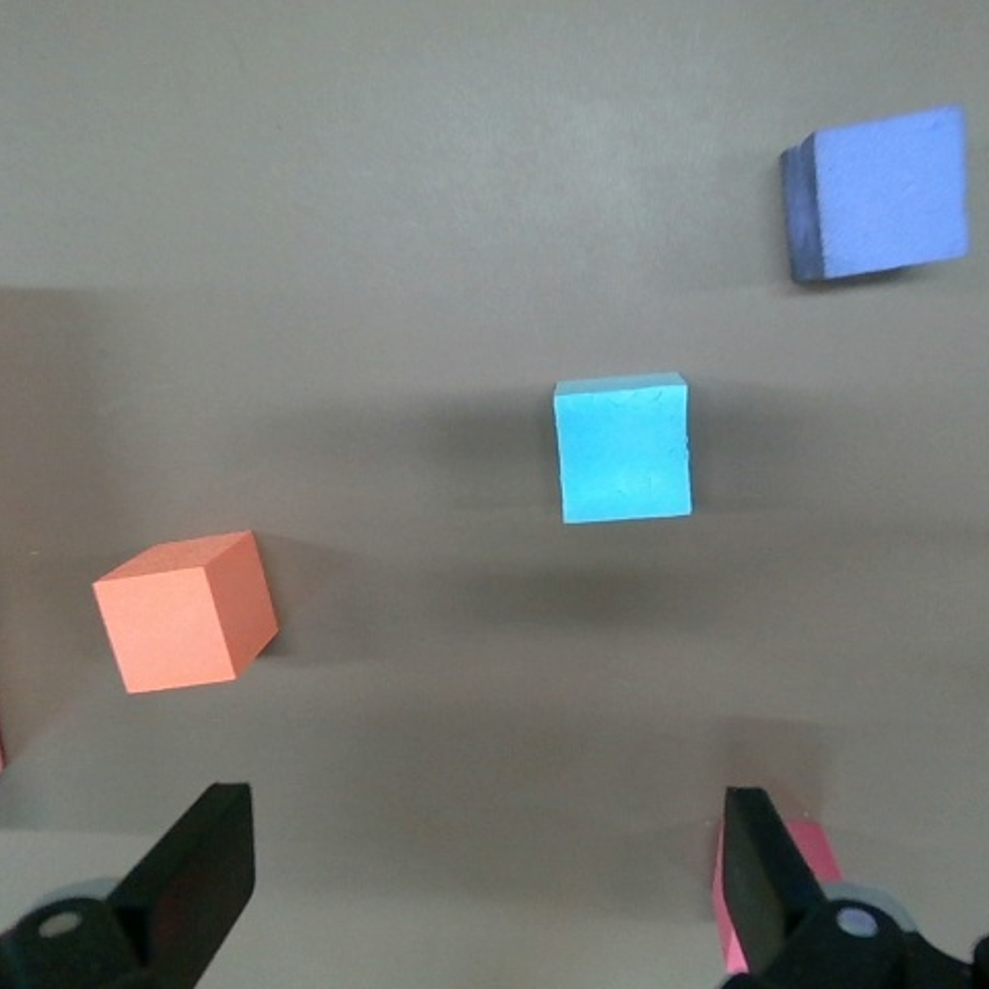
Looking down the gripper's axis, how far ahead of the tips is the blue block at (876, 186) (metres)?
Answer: Around 0.176 metres.
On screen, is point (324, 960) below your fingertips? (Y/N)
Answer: Y.
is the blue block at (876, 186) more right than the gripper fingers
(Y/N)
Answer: Y.
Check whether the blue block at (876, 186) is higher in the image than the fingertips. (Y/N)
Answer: Y.
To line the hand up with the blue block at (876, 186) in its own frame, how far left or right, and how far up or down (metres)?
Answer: Right: 0.146 metres / up: 0.177 metres.
